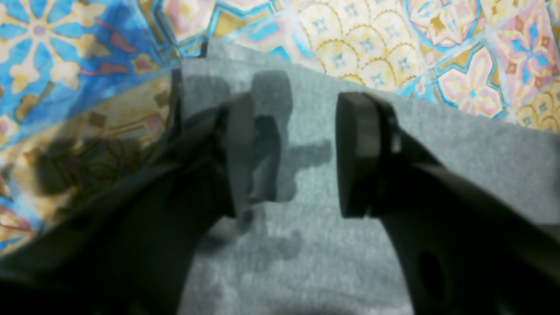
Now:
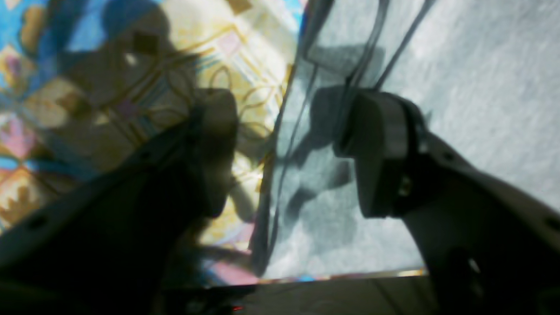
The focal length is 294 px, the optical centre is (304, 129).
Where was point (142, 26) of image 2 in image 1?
[98, 109]
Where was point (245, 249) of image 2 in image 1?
hidden
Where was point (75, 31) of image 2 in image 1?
[53, 110]
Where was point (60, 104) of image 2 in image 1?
[25, 156]
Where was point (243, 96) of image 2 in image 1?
hidden
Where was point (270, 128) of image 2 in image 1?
hidden
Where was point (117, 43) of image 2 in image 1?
[78, 118]
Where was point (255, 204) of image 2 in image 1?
hidden
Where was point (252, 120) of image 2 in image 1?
hidden
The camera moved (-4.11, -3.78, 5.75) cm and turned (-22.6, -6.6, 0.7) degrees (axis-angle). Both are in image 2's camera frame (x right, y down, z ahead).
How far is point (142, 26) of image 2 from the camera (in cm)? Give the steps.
In image 1: (98, 109)
Lens distortion: small
Corrected for the turn = (98, 109) rotated by (22.6, 6.6, -0.7) degrees = (126, -9)
Parallax in y = -9 - 26 = -35 px
Pixels from centre = -9 - 129 = -138 px
Depth = (focal length * move down - pixels from centre * move ahead) / parallax = (294 * (-3.78) - (-138) * 5.75) / (-35) = (-1111.32 - (-793.5)) / (-35) = -317.82 / (-35) = 9.1 cm
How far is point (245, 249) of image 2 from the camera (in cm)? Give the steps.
In image 1: hidden, so can't triangulate
Estimated depth ≈ 14.7 cm
